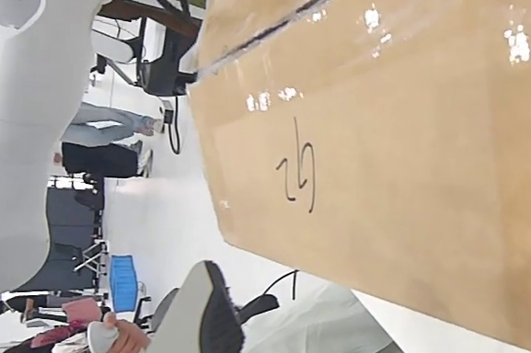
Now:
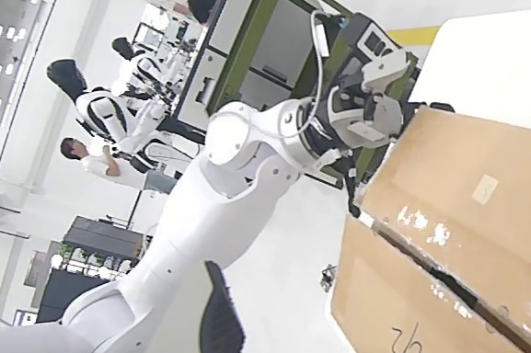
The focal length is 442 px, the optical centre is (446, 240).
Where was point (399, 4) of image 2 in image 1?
out of view
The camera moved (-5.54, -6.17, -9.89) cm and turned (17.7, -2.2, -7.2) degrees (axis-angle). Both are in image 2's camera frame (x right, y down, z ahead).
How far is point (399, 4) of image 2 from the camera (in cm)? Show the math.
In image 1: out of view, so can't triangulate
Depth by eye ≈ 246.5 cm
